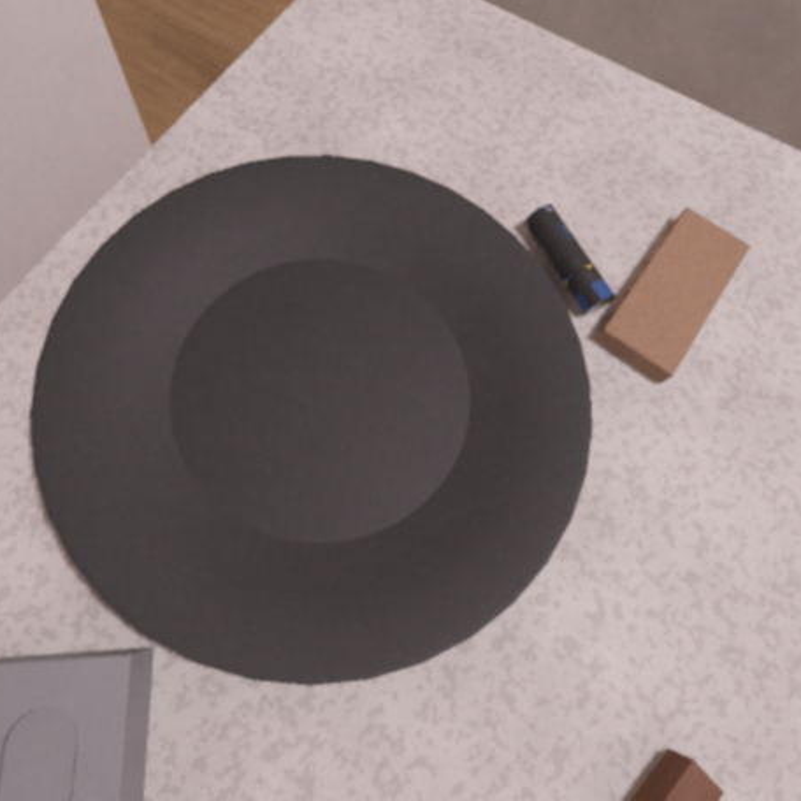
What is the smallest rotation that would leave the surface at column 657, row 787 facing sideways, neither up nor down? 0 deg
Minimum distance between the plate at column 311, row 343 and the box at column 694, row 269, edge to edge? 2.3 centimeters
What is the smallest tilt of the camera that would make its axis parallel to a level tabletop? 70 deg
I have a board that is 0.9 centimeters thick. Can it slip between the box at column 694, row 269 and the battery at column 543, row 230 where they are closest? nope
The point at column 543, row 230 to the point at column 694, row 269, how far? 8.8 centimeters
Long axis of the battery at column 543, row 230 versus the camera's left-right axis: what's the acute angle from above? 63 deg
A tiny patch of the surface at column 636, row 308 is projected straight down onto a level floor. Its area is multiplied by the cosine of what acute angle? 0 deg
